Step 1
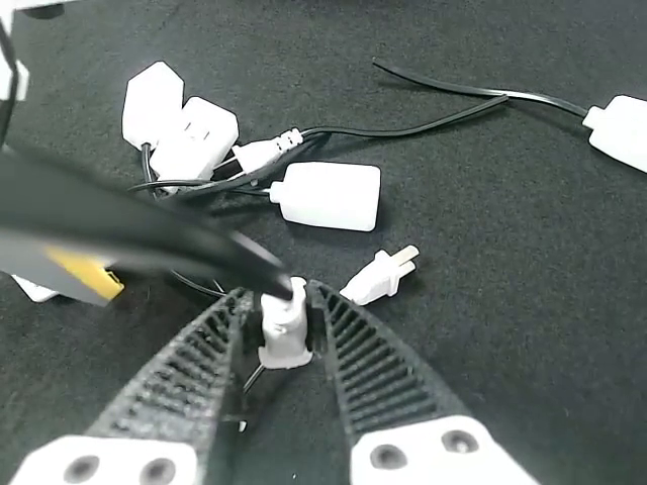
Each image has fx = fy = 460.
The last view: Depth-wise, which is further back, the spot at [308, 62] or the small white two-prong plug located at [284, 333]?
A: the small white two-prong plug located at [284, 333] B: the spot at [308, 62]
B
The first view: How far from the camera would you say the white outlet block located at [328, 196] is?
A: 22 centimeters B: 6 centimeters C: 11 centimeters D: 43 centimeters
A
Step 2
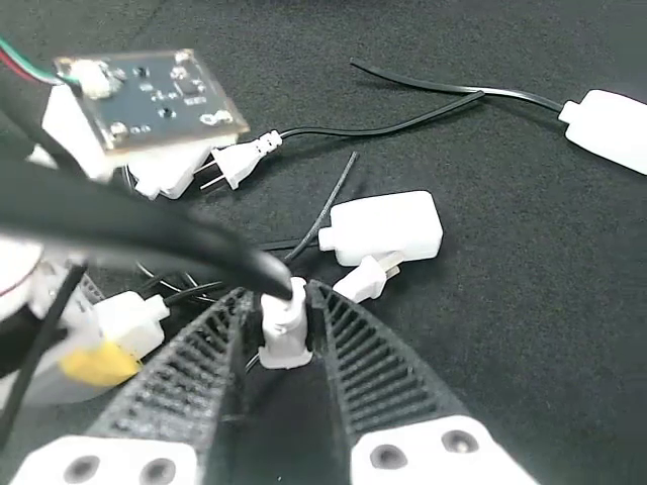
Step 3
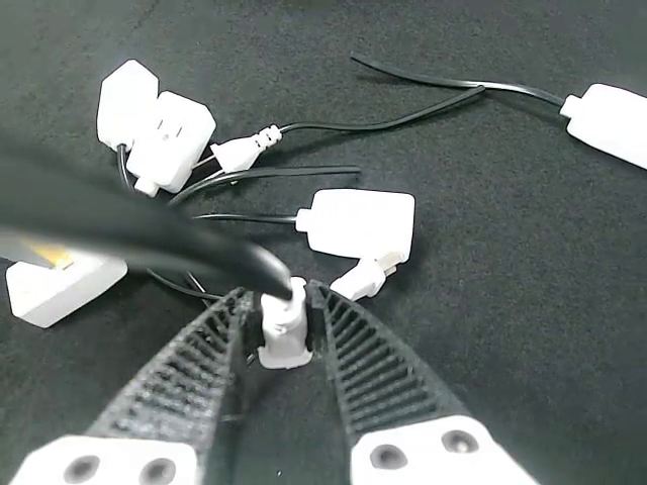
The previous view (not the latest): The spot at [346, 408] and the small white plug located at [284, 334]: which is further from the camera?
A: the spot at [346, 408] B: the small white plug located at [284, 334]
B
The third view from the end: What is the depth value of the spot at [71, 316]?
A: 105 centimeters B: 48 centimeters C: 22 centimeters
C
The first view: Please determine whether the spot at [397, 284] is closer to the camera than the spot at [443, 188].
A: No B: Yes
B
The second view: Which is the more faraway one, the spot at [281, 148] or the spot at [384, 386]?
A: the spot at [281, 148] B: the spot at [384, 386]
A
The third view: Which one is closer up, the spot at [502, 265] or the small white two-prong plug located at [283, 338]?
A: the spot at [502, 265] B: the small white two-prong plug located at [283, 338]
B
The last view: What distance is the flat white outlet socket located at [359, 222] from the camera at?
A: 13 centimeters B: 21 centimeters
B
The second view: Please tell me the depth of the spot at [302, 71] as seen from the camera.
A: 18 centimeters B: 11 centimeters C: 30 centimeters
C
